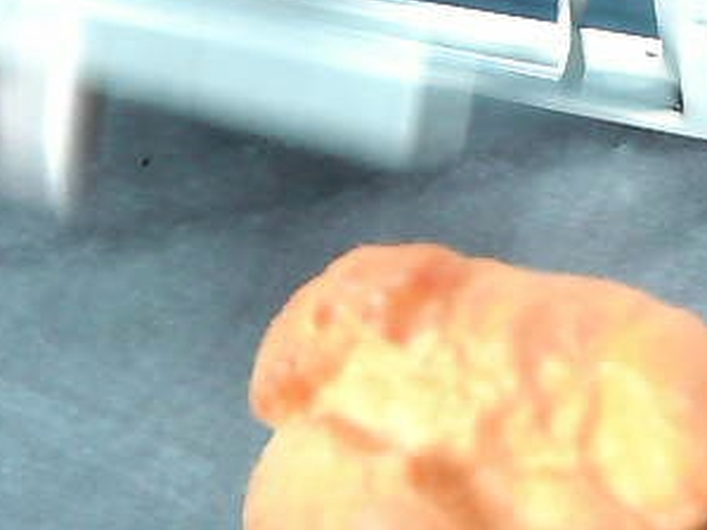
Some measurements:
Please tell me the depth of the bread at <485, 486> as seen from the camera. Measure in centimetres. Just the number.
9.8
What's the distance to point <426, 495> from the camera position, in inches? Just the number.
3.8
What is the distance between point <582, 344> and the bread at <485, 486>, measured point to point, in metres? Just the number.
0.017
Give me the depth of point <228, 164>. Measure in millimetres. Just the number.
401
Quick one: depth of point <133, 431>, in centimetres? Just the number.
35.6
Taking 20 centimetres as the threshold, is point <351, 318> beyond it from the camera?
no
